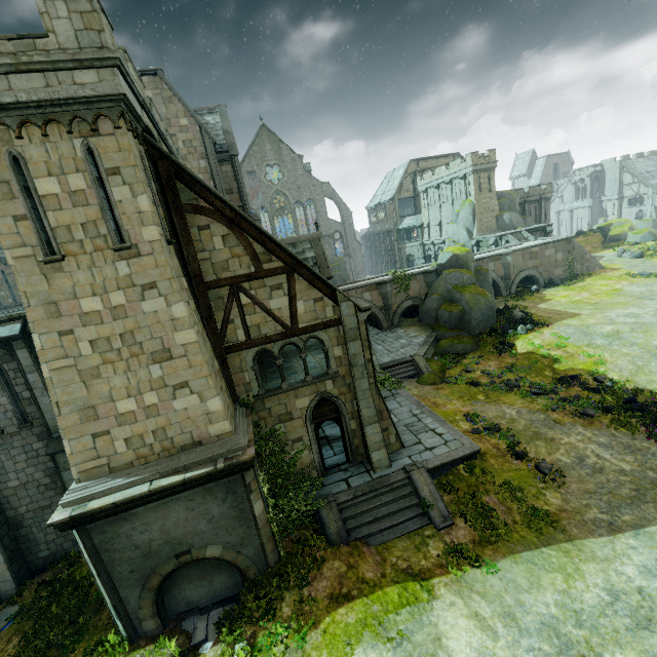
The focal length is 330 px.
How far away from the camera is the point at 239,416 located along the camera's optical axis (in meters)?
11.3

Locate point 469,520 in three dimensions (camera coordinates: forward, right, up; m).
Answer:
(11.91, 5.12, -6.98)

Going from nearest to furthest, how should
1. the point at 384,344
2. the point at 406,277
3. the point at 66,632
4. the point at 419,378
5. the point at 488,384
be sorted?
the point at 66,632, the point at 488,384, the point at 419,378, the point at 384,344, the point at 406,277

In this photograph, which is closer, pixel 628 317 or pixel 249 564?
pixel 249 564

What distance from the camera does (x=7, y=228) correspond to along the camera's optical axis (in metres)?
7.91

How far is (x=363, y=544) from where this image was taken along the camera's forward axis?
1173 centimetres

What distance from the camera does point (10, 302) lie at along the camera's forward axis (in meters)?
24.5

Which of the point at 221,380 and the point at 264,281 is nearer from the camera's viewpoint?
the point at 221,380

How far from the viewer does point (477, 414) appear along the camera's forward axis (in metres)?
18.3

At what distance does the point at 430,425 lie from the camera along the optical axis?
1611cm

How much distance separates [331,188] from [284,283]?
55.2 m

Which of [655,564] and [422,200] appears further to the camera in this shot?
[422,200]

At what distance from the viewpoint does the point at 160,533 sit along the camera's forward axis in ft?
31.4

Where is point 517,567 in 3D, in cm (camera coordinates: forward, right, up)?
(1019, 587, -740)

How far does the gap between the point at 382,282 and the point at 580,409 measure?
1874 centimetres

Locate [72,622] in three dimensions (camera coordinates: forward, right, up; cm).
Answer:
(1069, -833, -957)

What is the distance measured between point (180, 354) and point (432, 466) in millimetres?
10663

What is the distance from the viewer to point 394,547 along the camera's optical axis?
11.5 metres

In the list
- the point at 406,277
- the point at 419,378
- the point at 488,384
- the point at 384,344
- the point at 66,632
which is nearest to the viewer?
the point at 66,632

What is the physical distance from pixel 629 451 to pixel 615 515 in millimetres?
3913

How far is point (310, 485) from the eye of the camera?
13.7 meters

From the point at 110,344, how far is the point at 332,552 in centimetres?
982

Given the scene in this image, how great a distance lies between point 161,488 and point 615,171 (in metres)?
91.8
